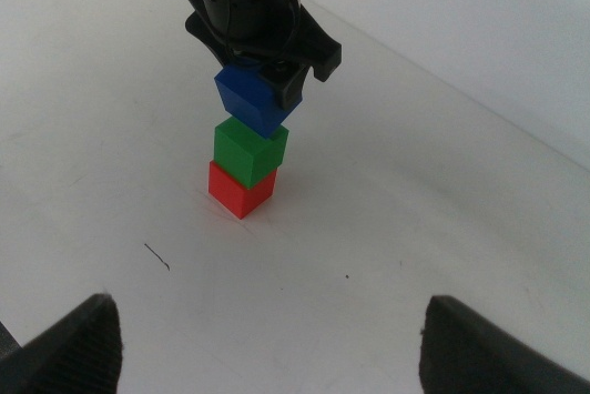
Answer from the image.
- Measure the sideways offset of the green cube at 248,154 from the jaws.
- Left: 0.005 metres
- How much more must the gripper move forward for its fingers to be level with the green cube at 248,154?
- 0.329 metres
